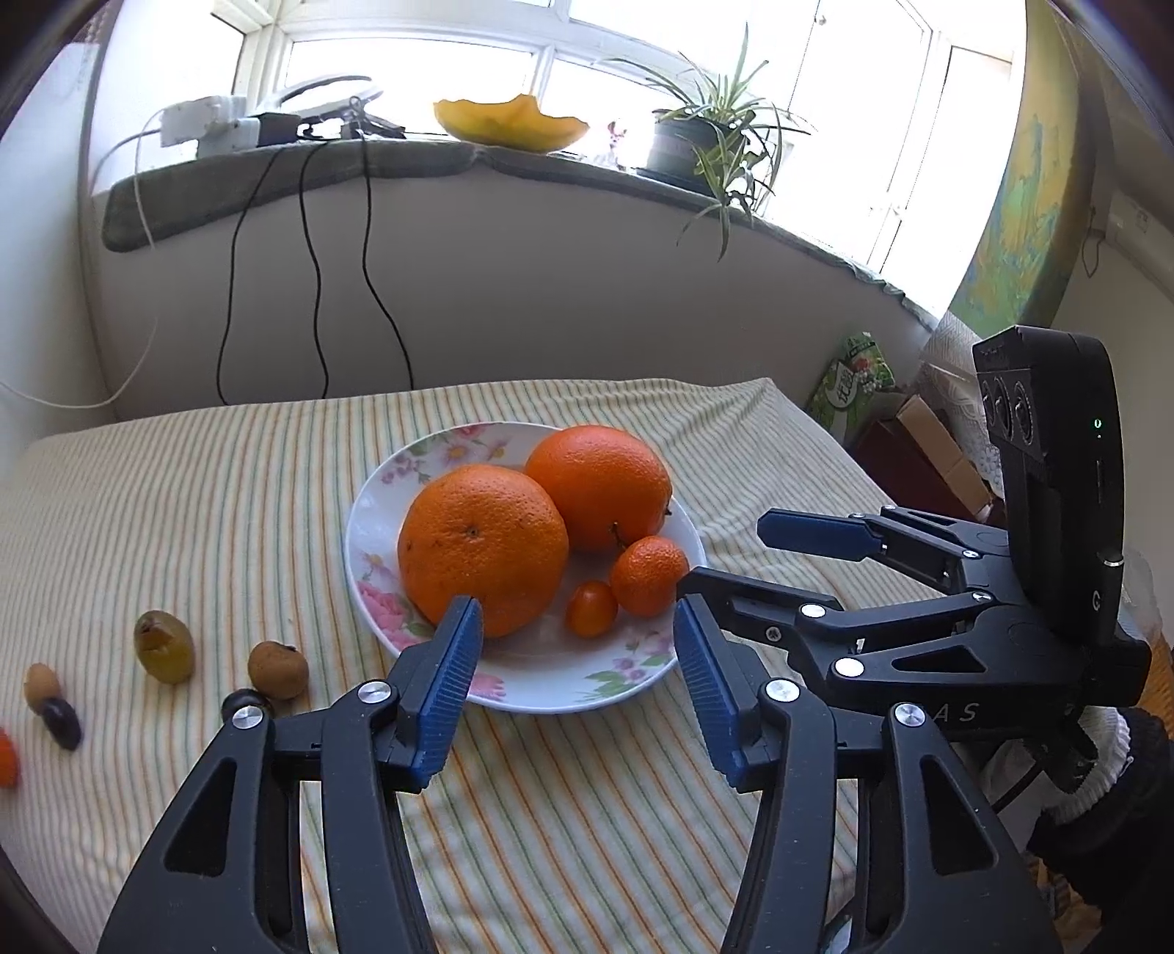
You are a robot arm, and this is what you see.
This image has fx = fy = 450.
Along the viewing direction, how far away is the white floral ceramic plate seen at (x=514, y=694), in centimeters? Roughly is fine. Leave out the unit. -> 16
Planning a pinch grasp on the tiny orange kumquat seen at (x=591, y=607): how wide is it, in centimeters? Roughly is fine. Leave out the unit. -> 2
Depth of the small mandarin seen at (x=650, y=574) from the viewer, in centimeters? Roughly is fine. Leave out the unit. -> 19
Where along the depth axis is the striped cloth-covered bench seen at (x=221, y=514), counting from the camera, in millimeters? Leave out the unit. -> 204
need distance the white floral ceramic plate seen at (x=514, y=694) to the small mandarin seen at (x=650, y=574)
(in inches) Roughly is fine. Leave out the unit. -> 3
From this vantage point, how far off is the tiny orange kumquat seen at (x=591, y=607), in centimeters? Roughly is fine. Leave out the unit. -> 20
